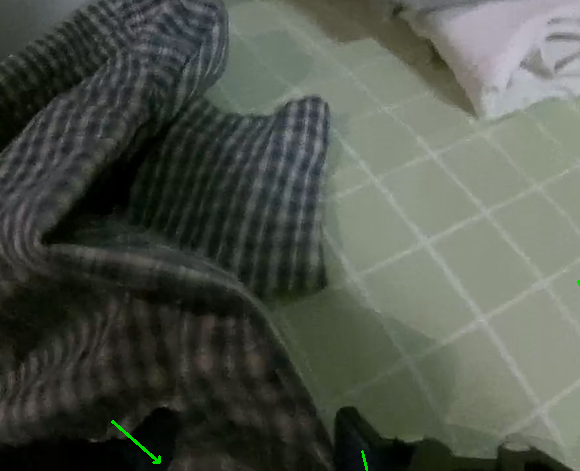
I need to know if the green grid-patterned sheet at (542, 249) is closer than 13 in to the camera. yes
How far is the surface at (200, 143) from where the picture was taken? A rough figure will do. 11 in
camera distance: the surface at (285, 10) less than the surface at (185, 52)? no
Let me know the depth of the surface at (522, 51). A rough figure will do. 10 in
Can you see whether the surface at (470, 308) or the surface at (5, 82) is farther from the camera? the surface at (5, 82)
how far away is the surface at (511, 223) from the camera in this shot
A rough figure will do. 10 in
